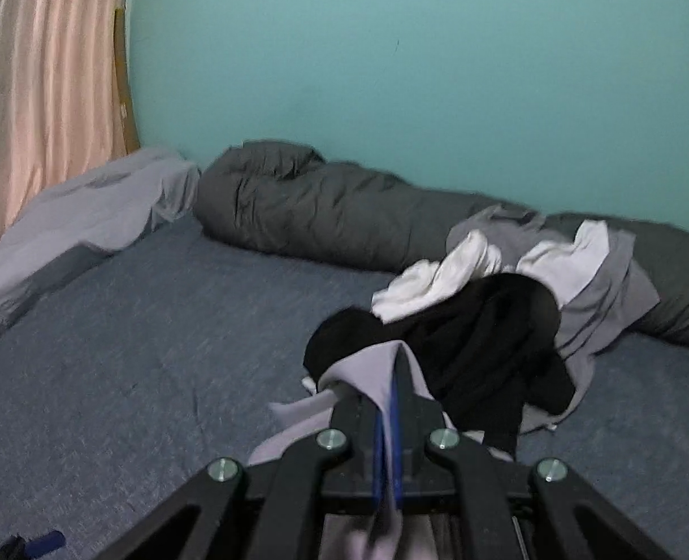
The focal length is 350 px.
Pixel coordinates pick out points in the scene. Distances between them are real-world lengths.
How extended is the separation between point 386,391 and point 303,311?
2.098 feet

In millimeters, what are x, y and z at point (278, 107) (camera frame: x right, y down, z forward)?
(-262, -639, 1164)

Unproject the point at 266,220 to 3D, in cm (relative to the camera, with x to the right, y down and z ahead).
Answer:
(-20.6, -15.5, 88.1)

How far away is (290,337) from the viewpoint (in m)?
0.665

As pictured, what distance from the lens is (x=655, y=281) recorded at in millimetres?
557

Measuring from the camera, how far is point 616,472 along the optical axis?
0.359m

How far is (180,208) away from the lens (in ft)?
3.980

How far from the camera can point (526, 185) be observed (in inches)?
36.83

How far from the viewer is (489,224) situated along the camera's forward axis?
745mm

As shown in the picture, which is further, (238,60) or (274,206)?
(238,60)

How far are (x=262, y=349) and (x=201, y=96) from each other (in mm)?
1230

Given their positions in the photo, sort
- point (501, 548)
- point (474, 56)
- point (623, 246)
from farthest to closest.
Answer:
point (474, 56) → point (623, 246) → point (501, 548)

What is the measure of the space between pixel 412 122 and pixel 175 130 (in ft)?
3.749

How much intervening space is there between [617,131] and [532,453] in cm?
93.8

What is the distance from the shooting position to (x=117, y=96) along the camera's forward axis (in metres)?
1.358

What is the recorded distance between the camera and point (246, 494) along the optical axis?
0.068m

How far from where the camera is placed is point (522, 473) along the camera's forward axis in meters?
0.067

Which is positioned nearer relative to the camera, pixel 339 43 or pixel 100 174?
pixel 339 43

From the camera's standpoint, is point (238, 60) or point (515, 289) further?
point (238, 60)

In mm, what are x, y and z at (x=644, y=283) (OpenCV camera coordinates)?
(667, 7, 561)

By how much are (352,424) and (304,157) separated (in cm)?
107.9

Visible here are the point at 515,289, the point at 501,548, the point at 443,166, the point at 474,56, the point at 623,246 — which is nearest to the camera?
the point at 501,548

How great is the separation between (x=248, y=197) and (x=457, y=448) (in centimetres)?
93.5
